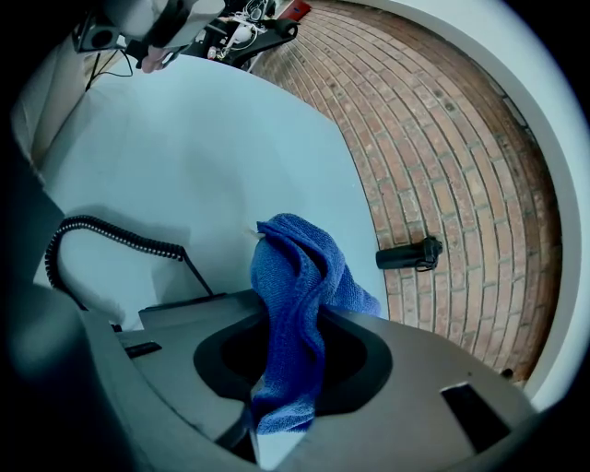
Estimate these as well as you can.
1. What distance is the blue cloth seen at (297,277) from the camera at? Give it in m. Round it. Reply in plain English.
The blue cloth seen at (297,277) lies at roughly 0.09 meters from the camera.
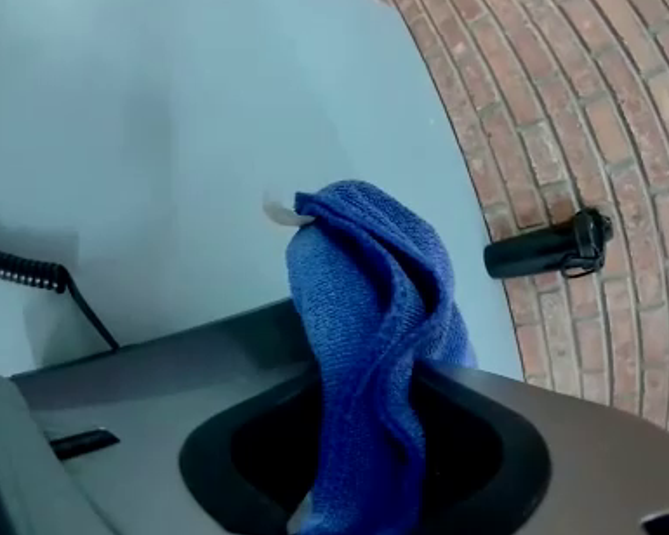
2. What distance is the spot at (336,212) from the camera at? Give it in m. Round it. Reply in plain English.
The spot at (336,212) lies at roughly 0.10 meters from the camera.
